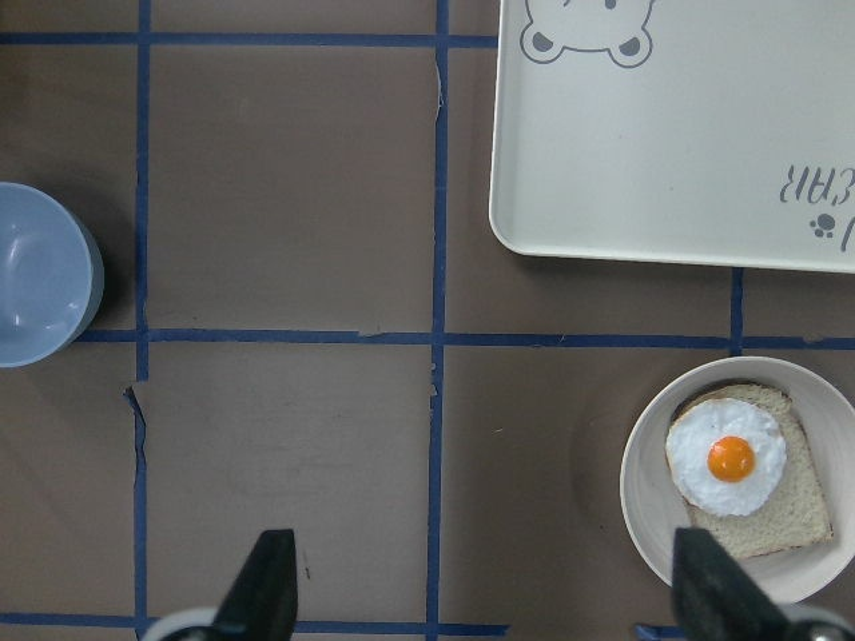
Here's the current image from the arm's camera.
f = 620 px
Shift the hand to face the plate near <791, 574>: how much over and up or down?
A. left 27 cm, up 18 cm
B. right 27 cm, down 18 cm
C. left 27 cm, down 18 cm
D. right 27 cm, up 18 cm
B

How far laterally do the gripper fingers have to travel to be aligned with the fried egg near <726, 446>?
A. left 21 cm
B. right 21 cm
B

Is the bread near <791, 520> less than 20 cm away from the gripper tips or not?
A. No
B. Yes
A

60 cm forward along the gripper axis — would that still leave it short of the fried egg near <726, 446>?
A. No
B. Yes
A

